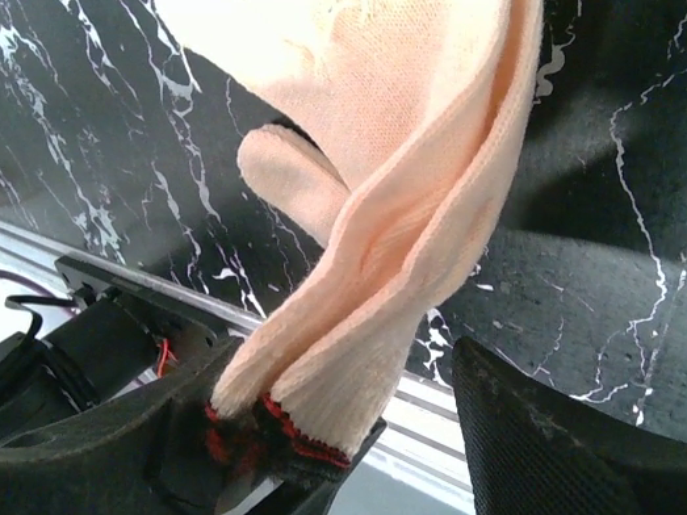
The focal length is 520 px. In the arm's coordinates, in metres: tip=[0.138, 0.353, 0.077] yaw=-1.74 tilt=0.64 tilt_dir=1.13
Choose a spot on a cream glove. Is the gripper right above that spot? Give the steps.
Cream glove: at (402, 62)
Where the gripper would land: (349, 349)
Error right in the picture ≈ -0.020 m (measured in the arm's xy plane; from this camera angle, the point appears right of the landing spot)
Error up in the picture ≈ 0.064 m
Picture right, in the arm's axes = (cos(yaw), sin(yaw)) = (cos(-1.74), sin(-1.74)) = (-0.168, -0.986)
Picture up, in the arm's axes = (-sin(yaw), cos(yaw)) = (0.986, -0.168)
Move = error right * picture right + error up * picture up = -0.020 * (-0.168, -0.986) + 0.064 * (0.986, -0.168) = (0.066, 0.009) m
Target = tip + move = (0.138, 0.353) + (0.066, 0.009) = (0.204, 0.362) m
Distance to move = sqrt(0.066^2 + 0.009^2) = 0.067 m
Lined up (within 0.02 m)? 0.067 >= 0.02, so no
